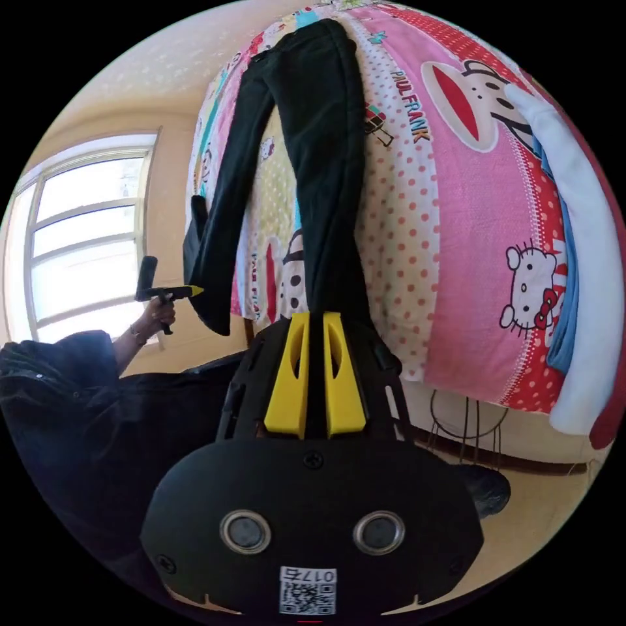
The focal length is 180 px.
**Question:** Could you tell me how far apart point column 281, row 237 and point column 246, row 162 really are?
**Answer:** Around 8.7 inches.

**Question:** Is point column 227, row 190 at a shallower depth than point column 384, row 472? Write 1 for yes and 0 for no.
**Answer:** 0

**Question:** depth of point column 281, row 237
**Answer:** Around 11.5 inches.

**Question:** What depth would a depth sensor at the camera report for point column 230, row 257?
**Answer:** Around 16.2 inches.

